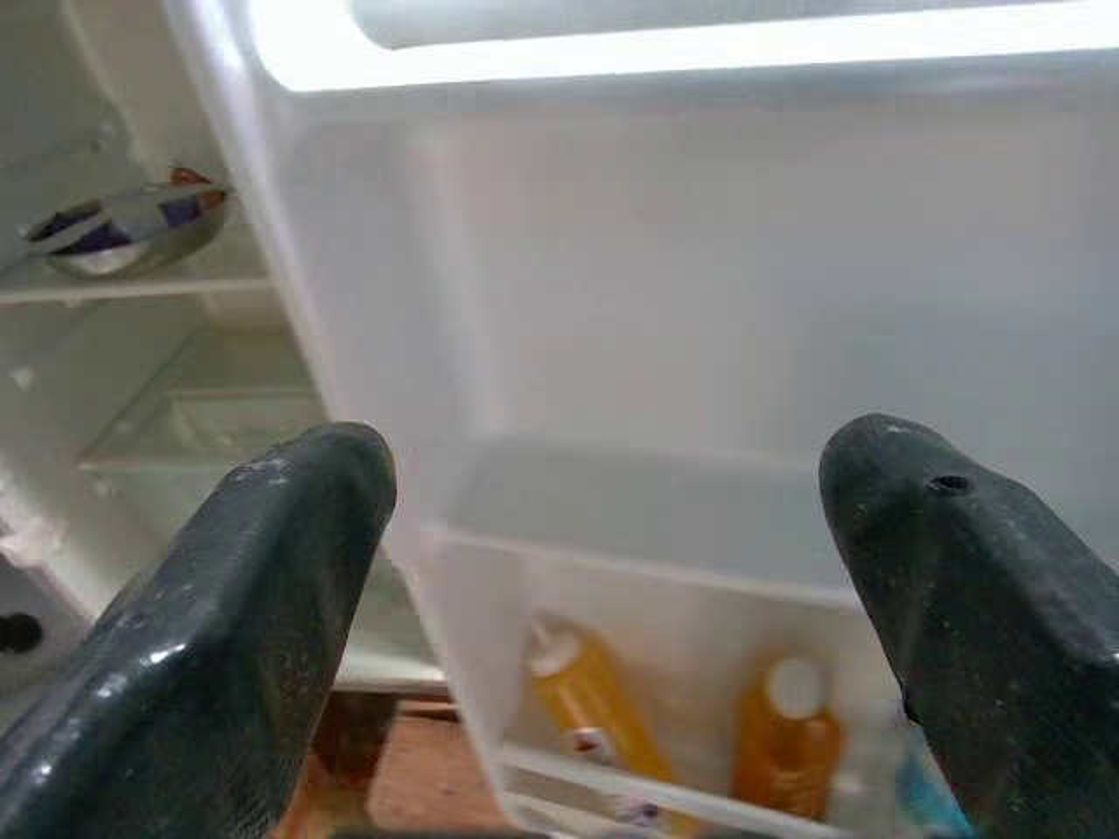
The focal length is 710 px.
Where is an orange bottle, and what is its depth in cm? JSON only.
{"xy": [791, 738], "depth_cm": 43.0}
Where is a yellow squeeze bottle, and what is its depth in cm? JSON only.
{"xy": [577, 680], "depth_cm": 49.7}
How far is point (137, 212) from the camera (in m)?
0.565
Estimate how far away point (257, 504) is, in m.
0.071
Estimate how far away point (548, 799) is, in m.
0.508
